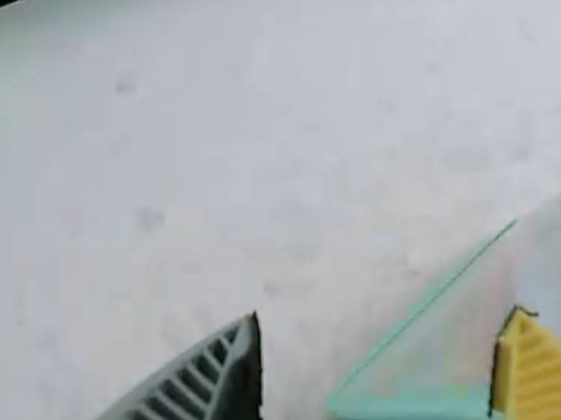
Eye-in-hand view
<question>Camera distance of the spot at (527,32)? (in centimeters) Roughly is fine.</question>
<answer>38 centimetres.</answer>
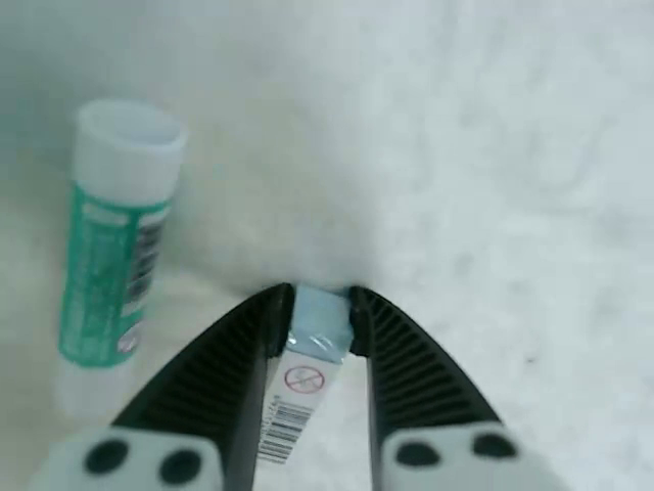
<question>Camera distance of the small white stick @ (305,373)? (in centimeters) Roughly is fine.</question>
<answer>14 centimetres.</answer>
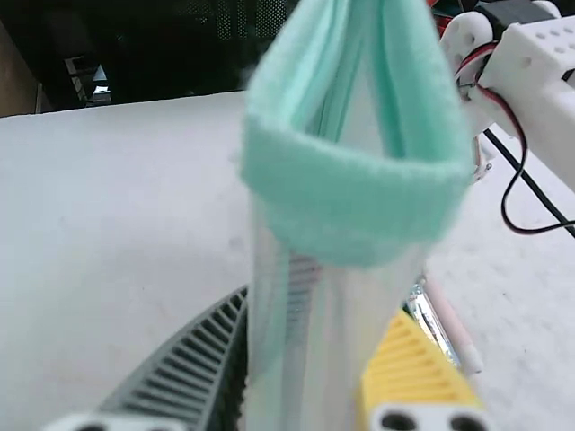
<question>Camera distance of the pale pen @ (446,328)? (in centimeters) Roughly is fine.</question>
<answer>26 centimetres.</answer>
